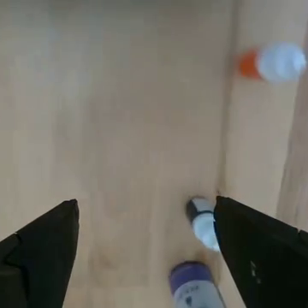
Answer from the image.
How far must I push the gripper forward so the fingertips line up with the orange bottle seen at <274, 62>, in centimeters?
5.6 cm

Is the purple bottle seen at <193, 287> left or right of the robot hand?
right

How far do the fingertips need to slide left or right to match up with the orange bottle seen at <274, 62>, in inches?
right 2.8 in

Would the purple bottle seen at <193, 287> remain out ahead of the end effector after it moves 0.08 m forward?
no

